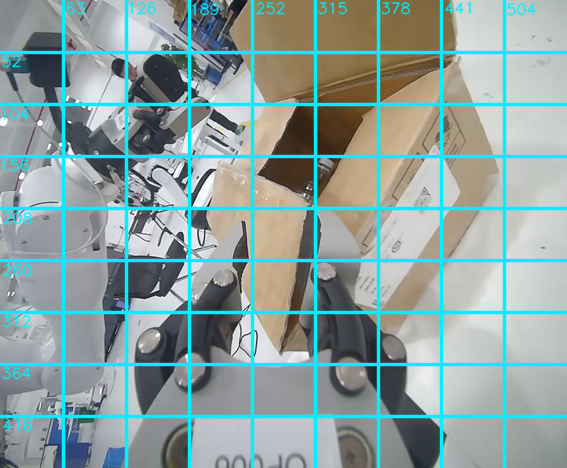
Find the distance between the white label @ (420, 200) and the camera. 16.3 cm
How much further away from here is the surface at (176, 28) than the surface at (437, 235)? 423.5 cm
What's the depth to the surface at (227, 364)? 5.9 cm
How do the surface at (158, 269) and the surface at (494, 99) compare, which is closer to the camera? the surface at (494, 99)
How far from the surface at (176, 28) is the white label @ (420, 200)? 648.9 cm
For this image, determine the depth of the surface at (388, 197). 14.7 cm
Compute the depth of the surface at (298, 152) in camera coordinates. 36.5 cm
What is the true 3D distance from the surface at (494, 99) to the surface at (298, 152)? 26.6 cm
